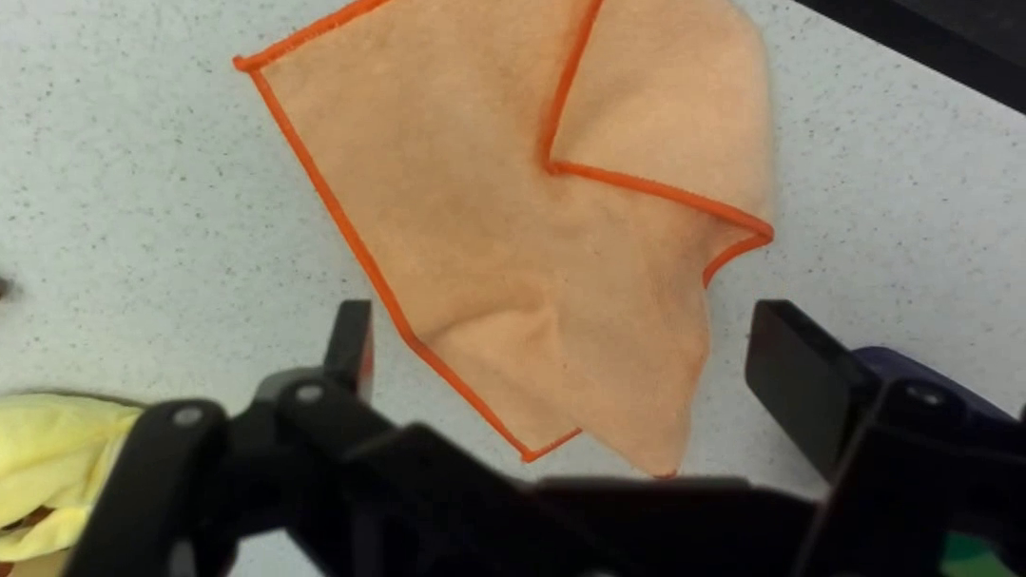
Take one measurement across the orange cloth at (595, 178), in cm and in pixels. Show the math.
Actual size ≈ 18.8 cm
Endpoints: (387, 307), (765, 75)
Apparent size = √((765 − 387)² + (307 − 75)²) = 444 px
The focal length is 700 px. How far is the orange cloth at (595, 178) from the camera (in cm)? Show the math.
Depth = focal length × actual size / apparent size = 700 × 18.8 / 444 = 29.6 cm
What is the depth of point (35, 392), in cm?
36.3
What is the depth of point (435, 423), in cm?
37.9
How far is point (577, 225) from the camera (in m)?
0.315
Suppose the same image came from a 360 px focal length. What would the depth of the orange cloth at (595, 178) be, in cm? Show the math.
Depth = focal length × actual size / apparent size = 360 × 18.8 / 444 = 15.2 cm
